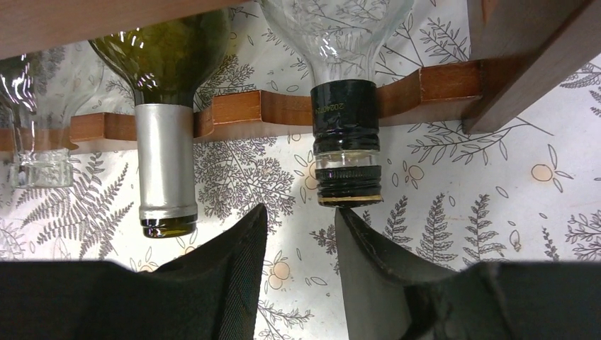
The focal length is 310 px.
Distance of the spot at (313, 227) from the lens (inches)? 6.7
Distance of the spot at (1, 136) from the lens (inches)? 7.9
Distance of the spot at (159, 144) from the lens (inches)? 6.1
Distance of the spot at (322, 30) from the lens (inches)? 4.6
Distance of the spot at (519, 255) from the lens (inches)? 5.6
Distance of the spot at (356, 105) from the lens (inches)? 4.9
